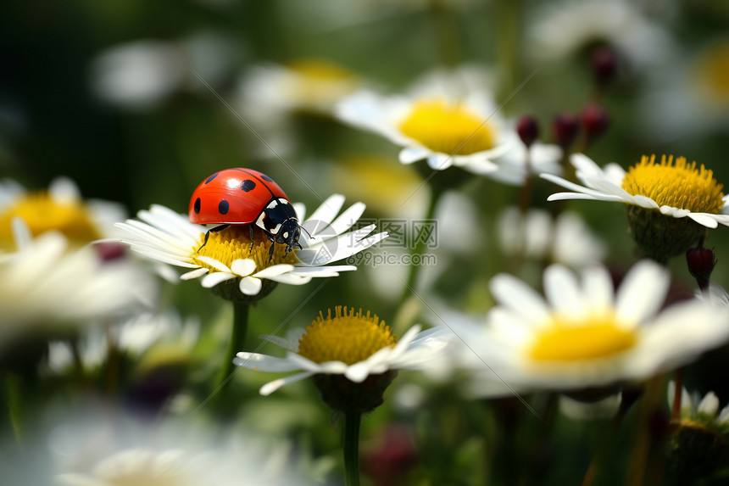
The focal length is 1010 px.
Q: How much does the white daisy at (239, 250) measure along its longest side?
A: 1.9 centimetres
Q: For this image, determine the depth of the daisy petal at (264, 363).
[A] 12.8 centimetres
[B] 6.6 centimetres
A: B
